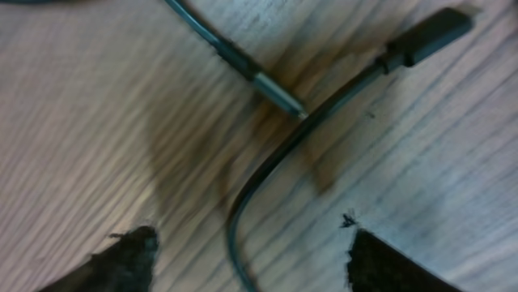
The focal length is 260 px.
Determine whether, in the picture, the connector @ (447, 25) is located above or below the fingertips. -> above
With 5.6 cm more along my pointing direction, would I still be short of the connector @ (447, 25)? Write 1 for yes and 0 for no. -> 0
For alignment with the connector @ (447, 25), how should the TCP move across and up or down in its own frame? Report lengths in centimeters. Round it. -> right: 6 cm and up: 7 cm
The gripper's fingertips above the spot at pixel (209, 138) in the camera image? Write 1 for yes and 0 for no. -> 0
